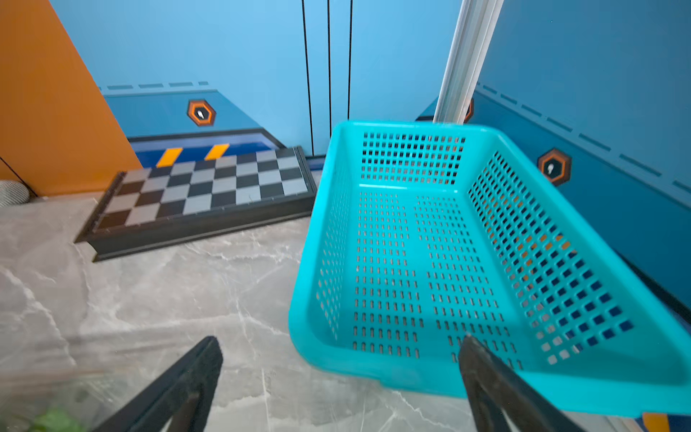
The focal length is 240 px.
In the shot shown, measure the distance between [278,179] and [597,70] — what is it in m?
0.413

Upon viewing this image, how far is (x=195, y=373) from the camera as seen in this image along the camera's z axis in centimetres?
8.1

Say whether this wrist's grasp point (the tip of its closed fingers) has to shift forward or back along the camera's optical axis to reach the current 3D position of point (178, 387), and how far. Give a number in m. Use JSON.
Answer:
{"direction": "back", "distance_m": 0.022}

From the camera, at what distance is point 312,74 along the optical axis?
419 millimetres

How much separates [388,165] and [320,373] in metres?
0.316

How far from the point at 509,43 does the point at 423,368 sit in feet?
1.414

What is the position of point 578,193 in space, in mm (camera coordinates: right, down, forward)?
(283, -19, 285)

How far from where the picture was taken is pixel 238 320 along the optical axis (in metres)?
0.273

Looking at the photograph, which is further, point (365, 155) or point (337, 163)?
point (365, 155)

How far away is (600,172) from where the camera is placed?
0.261m

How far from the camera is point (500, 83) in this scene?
1.246 feet

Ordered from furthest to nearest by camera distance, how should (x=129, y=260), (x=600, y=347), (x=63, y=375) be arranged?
(x=129, y=260), (x=63, y=375), (x=600, y=347)

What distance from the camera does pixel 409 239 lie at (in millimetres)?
359

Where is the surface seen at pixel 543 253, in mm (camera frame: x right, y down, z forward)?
(220, 43, 259)

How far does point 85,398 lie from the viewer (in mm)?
222

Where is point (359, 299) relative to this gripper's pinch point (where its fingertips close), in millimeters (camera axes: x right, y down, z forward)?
(25, 47, 194)

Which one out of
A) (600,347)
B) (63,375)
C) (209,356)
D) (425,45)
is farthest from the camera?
(425,45)

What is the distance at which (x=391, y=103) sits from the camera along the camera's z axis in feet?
1.562

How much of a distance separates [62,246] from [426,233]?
535 millimetres

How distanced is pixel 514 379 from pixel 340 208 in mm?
261

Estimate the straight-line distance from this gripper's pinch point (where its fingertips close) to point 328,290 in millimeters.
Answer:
134

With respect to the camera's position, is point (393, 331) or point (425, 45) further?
point (425, 45)

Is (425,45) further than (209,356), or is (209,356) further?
(425,45)

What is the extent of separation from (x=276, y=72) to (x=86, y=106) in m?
0.308

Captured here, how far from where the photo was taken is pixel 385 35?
40.3 cm

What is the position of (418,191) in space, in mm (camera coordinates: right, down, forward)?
(146, -34, 442)

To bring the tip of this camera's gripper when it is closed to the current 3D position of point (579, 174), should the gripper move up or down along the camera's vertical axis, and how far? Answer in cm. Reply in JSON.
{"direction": "up", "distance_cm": 9.0}
